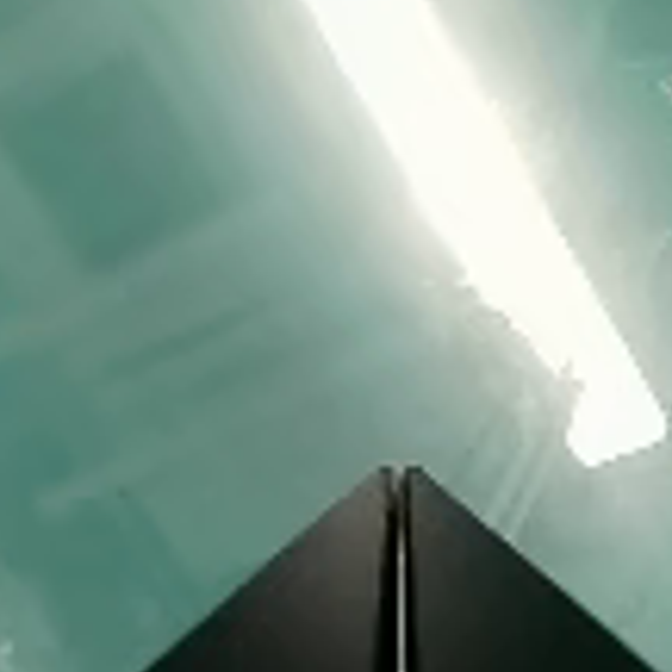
[request] nearer the camera? the spot at (308, 600) or the spot at (152, 631)
[reply] The spot at (308, 600).
[request] What depth would a depth sensor at the camera report for the spot at (258, 594)? (in cm) Roughly is fine. Say it as you would aloud.
[reply] Thirteen centimetres.
[request] I want to know how far the spot at (376, 594) is from the spot at (258, 594). (in cm) Roughly is fine. Say it as you would aloud.
[reply] One centimetre.
[request] How far is the spot at (525, 631) from where the picture was taken? (in cm) Roughly is fine. Say it as you would aloud.
[reply] Twelve centimetres.
